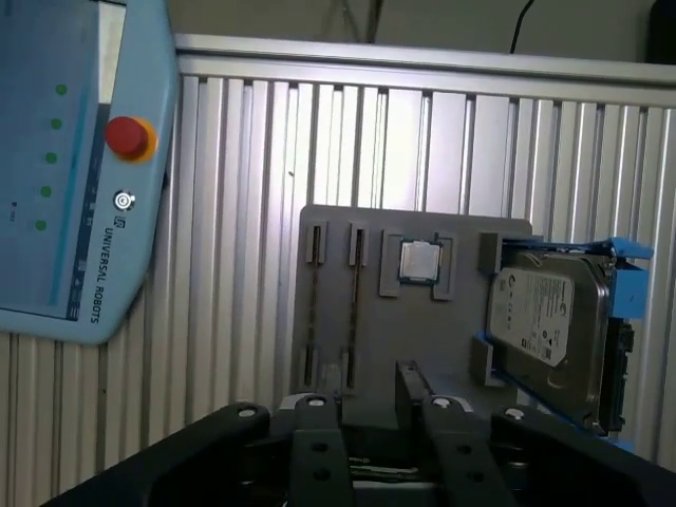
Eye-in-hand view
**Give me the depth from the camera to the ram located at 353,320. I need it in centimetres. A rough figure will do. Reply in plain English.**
The range from the camera to the ram located at 353,320 is 36 centimetres.

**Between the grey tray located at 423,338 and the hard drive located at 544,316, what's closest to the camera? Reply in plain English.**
In this photo, of the grey tray located at 423,338 and the hard drive located at 544,316, the one closer to the camera is the hard drive.

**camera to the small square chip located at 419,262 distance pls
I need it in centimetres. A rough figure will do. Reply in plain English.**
The small square chip located at 419,262 has a depth from the camera of 36 centimetres.

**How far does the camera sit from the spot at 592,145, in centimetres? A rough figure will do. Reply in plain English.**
The spot at 592,145 appears at a camera distance of 37 centimetres.

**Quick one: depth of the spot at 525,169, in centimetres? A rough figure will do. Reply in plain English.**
The distance from the camera to the spot at 525,169 is 37 centimetres.

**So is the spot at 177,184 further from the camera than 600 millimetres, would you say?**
no

